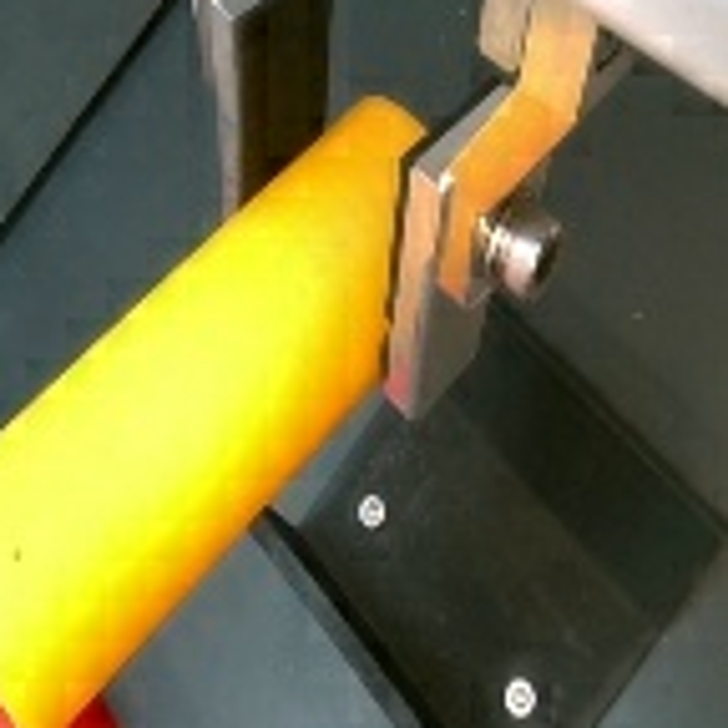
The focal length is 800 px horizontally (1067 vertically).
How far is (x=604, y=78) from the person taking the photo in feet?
0.385

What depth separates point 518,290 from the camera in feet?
0.407

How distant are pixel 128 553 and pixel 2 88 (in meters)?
0.332

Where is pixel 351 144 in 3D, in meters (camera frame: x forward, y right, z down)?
(0.153, -0.003, -0.031)

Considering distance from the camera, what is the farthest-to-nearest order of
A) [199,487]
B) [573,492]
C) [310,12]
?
[573,492] > [310,12] > [199,487]

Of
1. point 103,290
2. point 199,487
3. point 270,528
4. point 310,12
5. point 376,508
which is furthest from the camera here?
point 103,290

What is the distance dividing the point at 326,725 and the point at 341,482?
0.237ft

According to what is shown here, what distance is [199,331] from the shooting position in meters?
0.133

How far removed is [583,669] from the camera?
27.9 centimetres

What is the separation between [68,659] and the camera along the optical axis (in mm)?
116

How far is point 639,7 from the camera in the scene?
2.85 inches

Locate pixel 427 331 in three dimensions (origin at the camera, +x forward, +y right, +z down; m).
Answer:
(0.133, 0.010, -0.004)

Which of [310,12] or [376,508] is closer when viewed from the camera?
[310,12]

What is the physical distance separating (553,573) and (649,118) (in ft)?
0.478

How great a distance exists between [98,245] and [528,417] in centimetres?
22.4

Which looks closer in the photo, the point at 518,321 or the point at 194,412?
the point at 194,412

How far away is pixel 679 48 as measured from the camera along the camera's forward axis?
0.236 ft

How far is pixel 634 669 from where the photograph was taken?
0.276 metres

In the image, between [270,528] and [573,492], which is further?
[573,492]

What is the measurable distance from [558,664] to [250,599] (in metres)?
0.124

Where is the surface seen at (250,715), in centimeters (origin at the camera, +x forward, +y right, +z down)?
(31.1, -4.6, 10.7)

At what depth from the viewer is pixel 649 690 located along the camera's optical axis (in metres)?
0.279

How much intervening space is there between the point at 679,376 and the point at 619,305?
3.0 cm
